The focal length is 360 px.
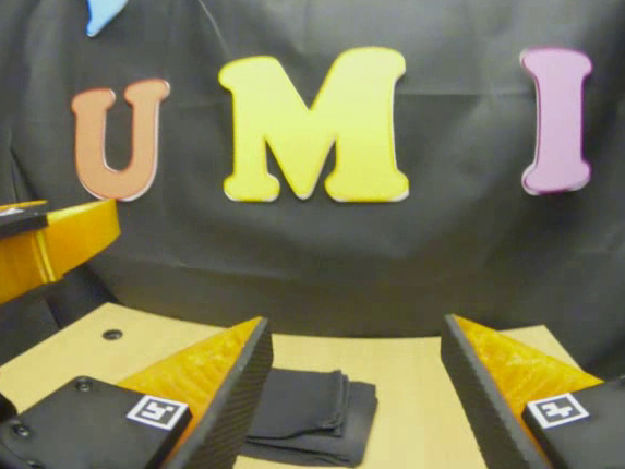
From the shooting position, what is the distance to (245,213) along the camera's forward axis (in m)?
0.706

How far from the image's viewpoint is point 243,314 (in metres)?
0.802

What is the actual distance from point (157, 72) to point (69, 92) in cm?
35.5

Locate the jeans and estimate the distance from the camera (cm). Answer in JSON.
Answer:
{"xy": [311, 418], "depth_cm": 46.0}

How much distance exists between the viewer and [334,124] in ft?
2.028

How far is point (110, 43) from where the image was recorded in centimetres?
68.1

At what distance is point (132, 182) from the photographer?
758mm

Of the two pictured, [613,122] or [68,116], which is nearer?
[613,122]

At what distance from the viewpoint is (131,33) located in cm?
66.2

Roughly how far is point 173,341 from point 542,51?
103.9 centimetres

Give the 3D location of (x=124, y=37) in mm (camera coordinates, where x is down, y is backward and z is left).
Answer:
(-537, -669, 512)

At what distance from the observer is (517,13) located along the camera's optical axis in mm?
479

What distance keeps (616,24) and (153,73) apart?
3.530 ft

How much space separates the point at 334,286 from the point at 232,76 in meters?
0.532

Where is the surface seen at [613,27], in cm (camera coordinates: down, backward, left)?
(-46.9, -39.7, -63.2)

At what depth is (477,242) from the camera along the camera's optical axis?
24.38 inches

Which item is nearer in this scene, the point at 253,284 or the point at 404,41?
the point at 404,41
